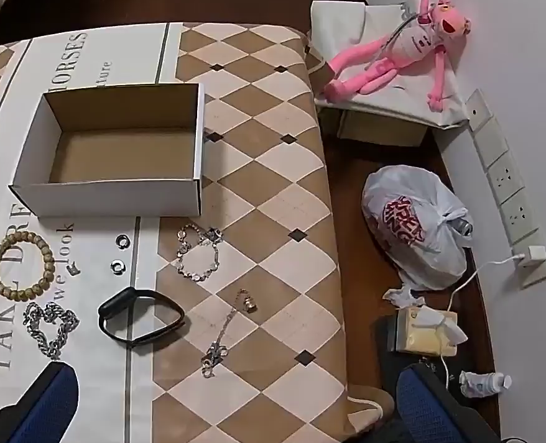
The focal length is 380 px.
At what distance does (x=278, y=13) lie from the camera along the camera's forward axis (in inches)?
50.33

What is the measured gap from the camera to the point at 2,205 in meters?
0.352

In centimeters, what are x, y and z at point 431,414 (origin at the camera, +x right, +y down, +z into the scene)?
(4.4, 5.0, 8.7)

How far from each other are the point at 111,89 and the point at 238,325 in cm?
27.1

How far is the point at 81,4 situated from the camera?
1.202m

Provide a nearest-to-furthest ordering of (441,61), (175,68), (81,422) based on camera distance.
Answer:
(81,422)
(175,68)
(441,61)

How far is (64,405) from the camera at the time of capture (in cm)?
8.8

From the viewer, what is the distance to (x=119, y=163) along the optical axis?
1.284 feet

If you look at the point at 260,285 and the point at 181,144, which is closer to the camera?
the point at 260,285

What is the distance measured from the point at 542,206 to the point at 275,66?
55.1cm

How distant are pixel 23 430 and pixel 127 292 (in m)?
0.252

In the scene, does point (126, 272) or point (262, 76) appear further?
point (262, 76)

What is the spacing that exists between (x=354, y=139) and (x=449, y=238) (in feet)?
1.281

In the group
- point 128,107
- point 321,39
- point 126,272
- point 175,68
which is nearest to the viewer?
point 126,272

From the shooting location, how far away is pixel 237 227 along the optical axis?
380 mm

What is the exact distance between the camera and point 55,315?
12.29 inches

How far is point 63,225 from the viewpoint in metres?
0.354

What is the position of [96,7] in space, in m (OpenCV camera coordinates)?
(-0.649, -0.849, 1.200)

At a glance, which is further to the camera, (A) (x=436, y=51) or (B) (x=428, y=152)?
(B) (x=428, y=152)

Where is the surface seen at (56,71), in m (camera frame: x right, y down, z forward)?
(-0.294, -0.219, 0.447)

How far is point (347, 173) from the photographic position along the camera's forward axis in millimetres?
964

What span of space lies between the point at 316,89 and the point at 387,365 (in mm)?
576

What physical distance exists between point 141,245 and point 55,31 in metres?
1.248
